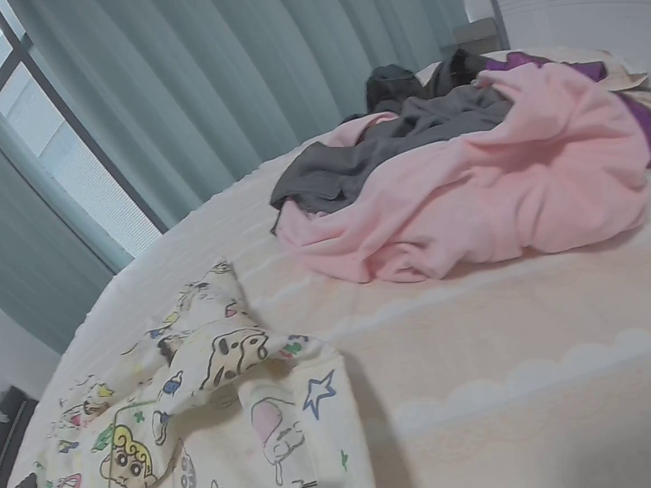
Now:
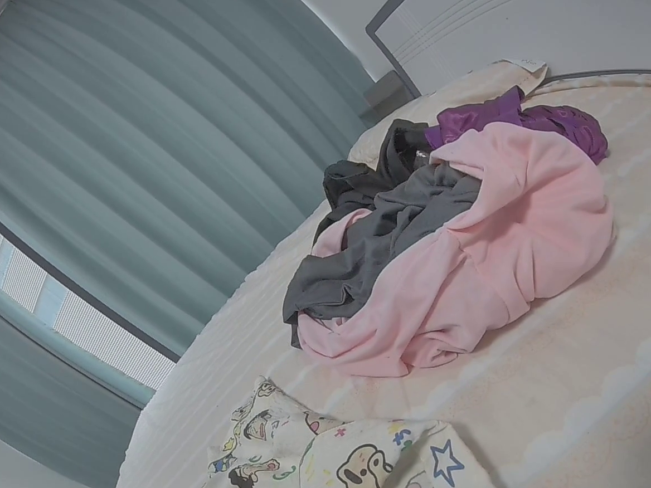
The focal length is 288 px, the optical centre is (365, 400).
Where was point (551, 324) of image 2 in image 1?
[537, 278]
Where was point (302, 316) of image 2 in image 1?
[290, 202]
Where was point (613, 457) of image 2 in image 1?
[550, 432]
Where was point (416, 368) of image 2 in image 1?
[379, 279]
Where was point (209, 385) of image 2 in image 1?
[182, 259]
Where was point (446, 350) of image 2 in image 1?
[415, 267]
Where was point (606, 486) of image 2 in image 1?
[530, 459]
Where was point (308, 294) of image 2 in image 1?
[302, 181]
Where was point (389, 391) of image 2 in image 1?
[341, 295]
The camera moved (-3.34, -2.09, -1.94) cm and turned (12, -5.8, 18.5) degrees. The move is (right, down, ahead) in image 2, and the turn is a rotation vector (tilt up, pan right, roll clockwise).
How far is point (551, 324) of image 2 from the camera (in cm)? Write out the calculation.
Match in image 1: (537, 278)
Lens distortion: too large to triangulate
Estimated depth ≈ 17.3 cm
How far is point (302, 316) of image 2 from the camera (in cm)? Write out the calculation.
Match in image 1: (290, 202)
Lens distortion: too large to triangulate
Estimated depth ≈ 34.3 cm
